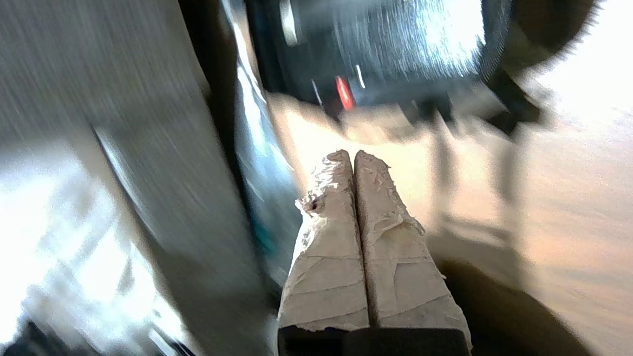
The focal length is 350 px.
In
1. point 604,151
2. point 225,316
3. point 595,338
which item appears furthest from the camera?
point 225,316

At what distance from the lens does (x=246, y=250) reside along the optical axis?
799 millimetres

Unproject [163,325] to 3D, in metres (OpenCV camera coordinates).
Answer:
(-0.303, 0.293, 0.687)

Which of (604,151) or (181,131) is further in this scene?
(181,131)

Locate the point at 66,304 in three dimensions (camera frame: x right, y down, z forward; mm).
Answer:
(-428, 217, 596)

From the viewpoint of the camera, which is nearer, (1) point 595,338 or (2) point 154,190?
(1) point 595,338

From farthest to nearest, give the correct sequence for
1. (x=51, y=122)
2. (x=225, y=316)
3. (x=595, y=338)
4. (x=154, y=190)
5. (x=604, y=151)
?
(x=225, y=316)
(x=154, y=190)
(x=51, y=122)
(x=595, y=338)
(x=604, y=151)

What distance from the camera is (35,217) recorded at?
22.26 inches

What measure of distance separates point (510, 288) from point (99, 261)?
67.3cm

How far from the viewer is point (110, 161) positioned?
1.980ft

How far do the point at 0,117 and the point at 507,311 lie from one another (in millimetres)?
782

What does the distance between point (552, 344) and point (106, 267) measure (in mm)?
724

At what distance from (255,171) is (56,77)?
0.38 meters

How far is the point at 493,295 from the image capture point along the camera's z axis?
50.5 centimetres

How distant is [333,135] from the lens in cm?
66.1

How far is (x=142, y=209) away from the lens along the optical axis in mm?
660

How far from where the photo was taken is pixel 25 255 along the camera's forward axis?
558mm

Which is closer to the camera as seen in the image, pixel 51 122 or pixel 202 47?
pixel 51 122

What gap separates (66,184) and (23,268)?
14.7 cm

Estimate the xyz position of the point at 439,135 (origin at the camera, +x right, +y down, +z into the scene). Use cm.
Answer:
(16.8, -5.8, 47.7)

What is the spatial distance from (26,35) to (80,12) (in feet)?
0.28

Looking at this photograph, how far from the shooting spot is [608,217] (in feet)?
1.18

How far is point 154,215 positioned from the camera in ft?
2.21
